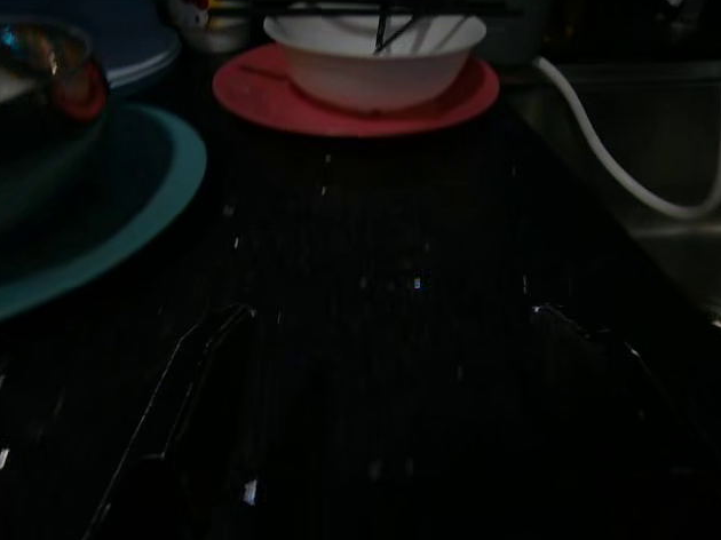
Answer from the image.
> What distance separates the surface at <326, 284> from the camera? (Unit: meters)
0.208
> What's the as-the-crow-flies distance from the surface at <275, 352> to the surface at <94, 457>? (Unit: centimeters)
6.7
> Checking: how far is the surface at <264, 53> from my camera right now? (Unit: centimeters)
40.8
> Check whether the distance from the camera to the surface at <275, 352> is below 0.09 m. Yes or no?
No.
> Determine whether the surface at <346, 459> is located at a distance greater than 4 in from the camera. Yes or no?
Yes.
